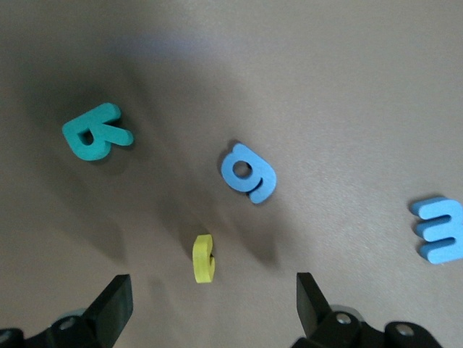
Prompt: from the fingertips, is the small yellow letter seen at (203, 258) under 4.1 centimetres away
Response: yes

